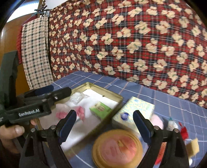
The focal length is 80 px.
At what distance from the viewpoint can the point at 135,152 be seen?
11.5 centimetres

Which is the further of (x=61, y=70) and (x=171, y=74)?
(x=61, y=70)

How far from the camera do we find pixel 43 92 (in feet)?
0.533

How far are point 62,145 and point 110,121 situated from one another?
0.170 meters

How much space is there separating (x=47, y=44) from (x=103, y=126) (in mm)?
1039

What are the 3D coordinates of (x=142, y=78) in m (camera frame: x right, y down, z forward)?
(0.219, -0.061, 0.421)

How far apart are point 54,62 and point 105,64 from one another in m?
0.691

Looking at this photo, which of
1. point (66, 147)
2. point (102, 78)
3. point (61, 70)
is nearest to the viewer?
point (66, 147)

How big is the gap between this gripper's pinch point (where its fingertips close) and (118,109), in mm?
144

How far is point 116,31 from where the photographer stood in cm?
33.8

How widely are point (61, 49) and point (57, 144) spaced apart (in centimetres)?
87.3

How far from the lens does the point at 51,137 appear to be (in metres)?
0.051

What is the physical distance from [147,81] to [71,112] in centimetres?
44.2

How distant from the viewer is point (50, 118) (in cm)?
22.7

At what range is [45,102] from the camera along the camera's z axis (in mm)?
72

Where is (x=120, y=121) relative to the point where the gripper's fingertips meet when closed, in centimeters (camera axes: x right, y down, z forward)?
(4.2, 4.8, 6.4)

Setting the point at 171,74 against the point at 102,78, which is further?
the point at 102,78

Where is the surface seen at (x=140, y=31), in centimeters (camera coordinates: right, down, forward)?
(17.2, -27.5, 28.1)

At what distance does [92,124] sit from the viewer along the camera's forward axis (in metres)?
0.230

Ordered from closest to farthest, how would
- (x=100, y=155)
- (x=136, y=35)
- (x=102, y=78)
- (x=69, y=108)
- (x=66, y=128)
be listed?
(x=66, y=128) < (x=100, y=155) < (x=69, y=108) < (x=136, y=35) < (x=102, y=78)

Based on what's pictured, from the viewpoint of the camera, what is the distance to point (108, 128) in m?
0.226

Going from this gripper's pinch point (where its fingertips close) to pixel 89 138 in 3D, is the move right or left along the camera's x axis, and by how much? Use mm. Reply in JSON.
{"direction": "left", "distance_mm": 37}

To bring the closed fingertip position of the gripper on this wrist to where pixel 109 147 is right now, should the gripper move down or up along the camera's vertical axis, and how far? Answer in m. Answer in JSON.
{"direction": "down", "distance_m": 0.086}

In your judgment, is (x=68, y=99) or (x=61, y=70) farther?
(x=61, y=70)

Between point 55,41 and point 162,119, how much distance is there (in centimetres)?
108.0

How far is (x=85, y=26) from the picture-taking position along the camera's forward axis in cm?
39.4

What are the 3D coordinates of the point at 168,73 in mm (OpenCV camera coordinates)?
(343, -82, 323)
